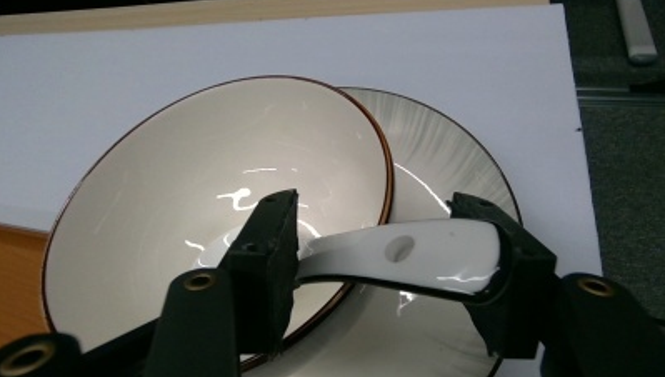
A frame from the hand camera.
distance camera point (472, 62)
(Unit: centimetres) 24.1 cm.
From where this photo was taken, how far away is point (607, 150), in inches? 39.2 in.
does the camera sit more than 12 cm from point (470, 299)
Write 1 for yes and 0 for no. 0
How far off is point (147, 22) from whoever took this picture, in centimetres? 43.8 cm.
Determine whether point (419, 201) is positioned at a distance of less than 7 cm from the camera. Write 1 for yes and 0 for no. 0
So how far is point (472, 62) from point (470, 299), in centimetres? 21.3 cm.
